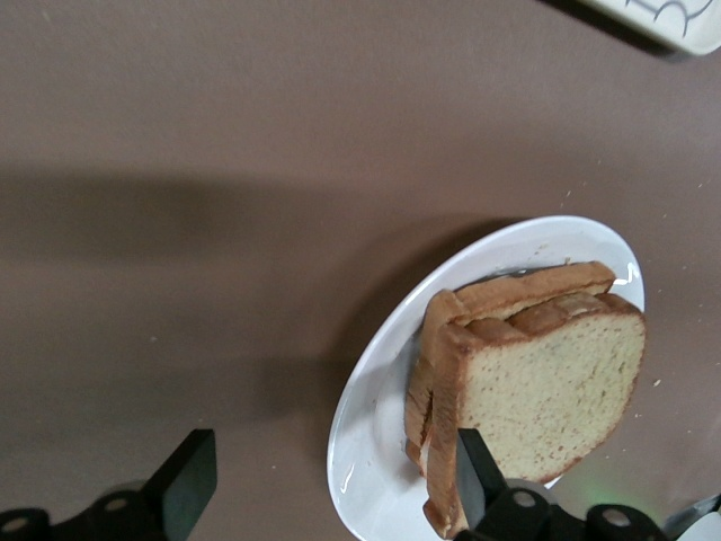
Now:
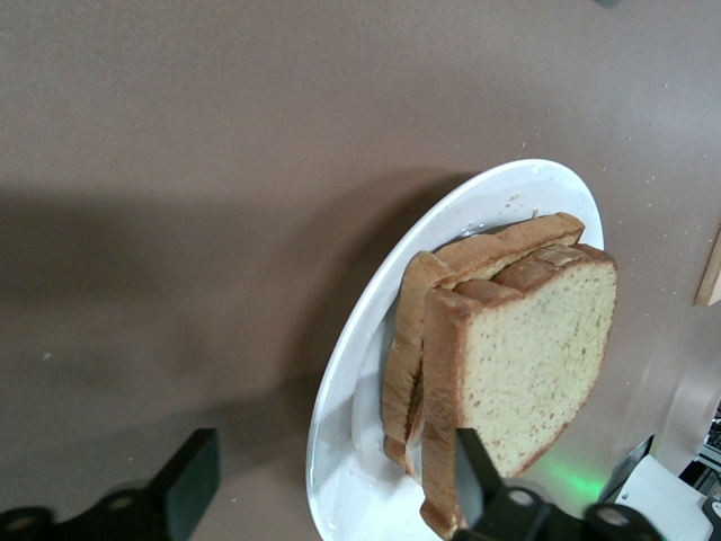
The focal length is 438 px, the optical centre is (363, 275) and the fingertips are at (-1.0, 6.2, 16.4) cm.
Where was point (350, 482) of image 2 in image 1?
[369, 465]
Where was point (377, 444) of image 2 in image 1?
[400, 444]
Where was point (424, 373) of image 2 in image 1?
[434, 392]
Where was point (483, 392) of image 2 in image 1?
[484, 416]
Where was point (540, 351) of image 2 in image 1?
[548, 388]
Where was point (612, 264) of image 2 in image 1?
[638, 316]
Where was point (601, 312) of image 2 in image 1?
[624, 360]
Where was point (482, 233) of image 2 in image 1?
[510, 275]
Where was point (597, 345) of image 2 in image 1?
[620, 390]
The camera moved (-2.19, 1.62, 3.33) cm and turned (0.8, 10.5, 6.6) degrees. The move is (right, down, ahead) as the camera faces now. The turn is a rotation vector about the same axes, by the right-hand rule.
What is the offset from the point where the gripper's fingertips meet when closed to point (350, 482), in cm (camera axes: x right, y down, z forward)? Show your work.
In image 1: (369, 465)
Lens distortion: small
Corrected for the turn = (369, 465) rotated by (-0.8, -10.5, -6.6) degrees = (311, 477)
Shift in x = 311 − 350 = -39 px
Pixels from centre = 311 − 363 = -52 px
Depth = (focal length × move right − pixels from centre × move ahead) ÷ shift = (438 × (-2.19) − (-52) × 3.33) ÷ (-39) = (-959.22 − (-173.16)) ÷ (-39) = -786.06 ÷ (-39) = 20.2 cm
Right of the camera = (x − centre x) × depth ÷ focal length = (350 − 363) × 20.2 ÷ 438 = -0.6 cm
Down from the camera = (y − centre y) × depth ÷ focal length = (482 − 275) × 20.2 ÷ 438 = 9.5 cm
From the fingertips = (right, down, depth) − fingertips = (-0.6, 9.5, 20.2) − (-1.0, 6.2, 16.4) = (0.4, 3.3, 3.8) cm
Between the fingers? no
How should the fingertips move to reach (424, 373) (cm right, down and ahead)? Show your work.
In image 1: (434, 392)
Lens distortion: small
Corrected for the turn = (434, 392) rotated by (-0.8, -10.5, -6.6) degrees = (367, 392)
Shift in x = 367 − 424 = -57 px
Pixels from centre = 367 − 363 = 4 px
Depth = (focal length × move right − pixels from centre × move ahead) ÷ shift = (438 × (-2.19) − 4 × 3.33) ÷ (-57) = (-959.22 − 13.32) ÷ (-57) = -972.54 ÷ (-57) = 17.1 cm
Right of the camera = (x − centre x) × depth ÷ focal length = (424 − 363) × 17.1 ÷ 438 = 2.4 cm
Down from the camera = (y − centre y) × depth ÷ focal length = (373 − 275) × 17.1 ÷ 438 = 3.8 cm
From the fingertips = (right, down, depth) − fingertips = (2.4, 3.8, 17.1) − (-1.0, 6.2, 16.4) = (3.4, -2.4, 0.7) cm
Between the fingers? no
